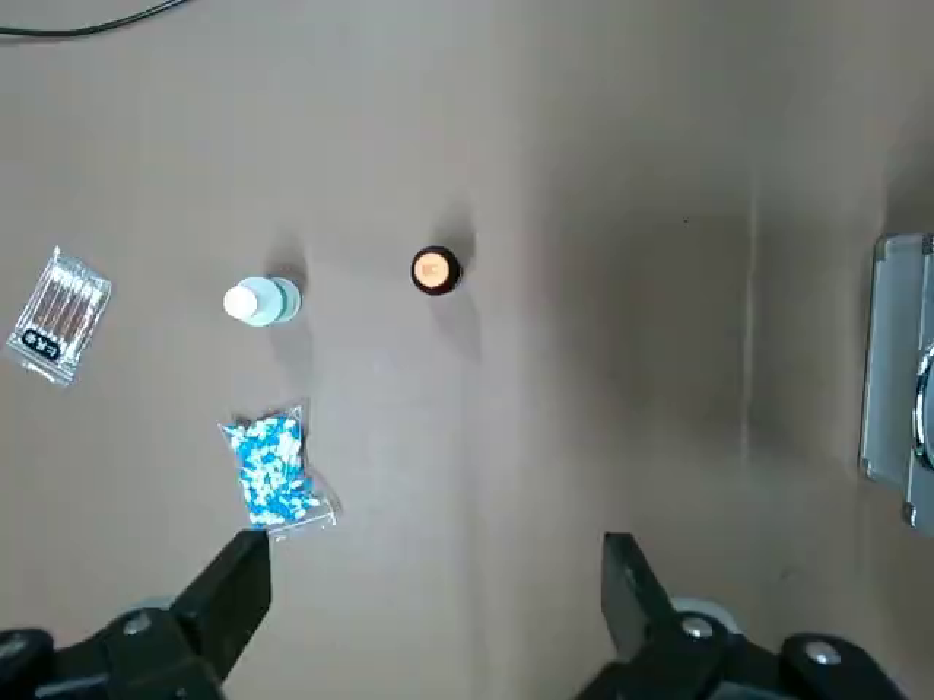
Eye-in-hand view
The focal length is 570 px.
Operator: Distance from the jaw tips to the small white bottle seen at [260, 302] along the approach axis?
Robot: About 35.7 cm.
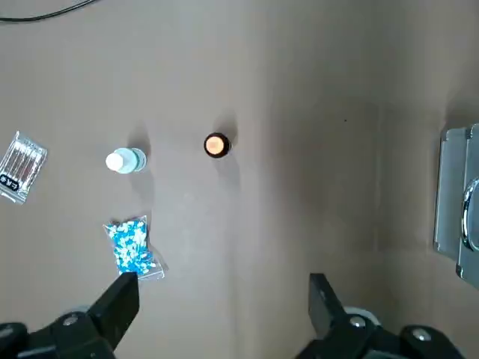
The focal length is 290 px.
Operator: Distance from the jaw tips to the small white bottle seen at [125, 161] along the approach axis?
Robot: About 34.5 cm.
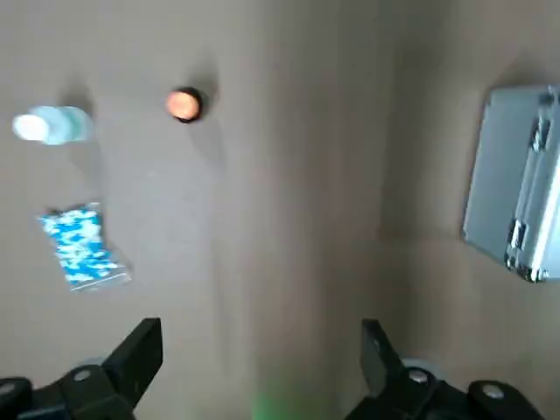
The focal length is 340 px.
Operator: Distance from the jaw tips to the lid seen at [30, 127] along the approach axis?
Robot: About 23.6 cm.
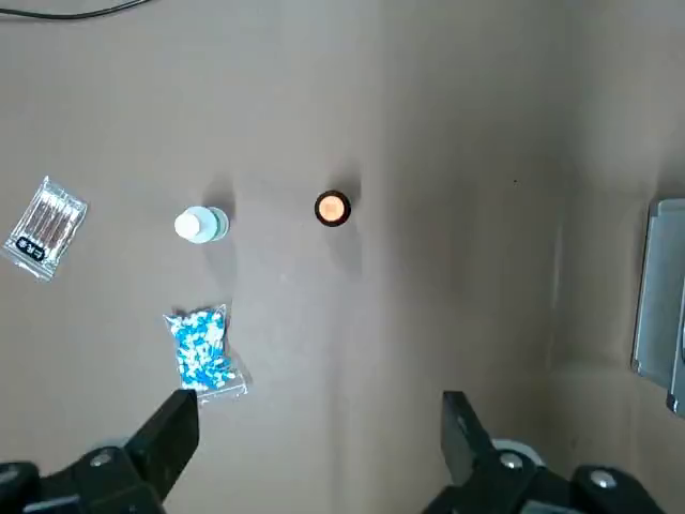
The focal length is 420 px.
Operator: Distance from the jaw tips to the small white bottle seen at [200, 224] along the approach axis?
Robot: About 34.3 cm.
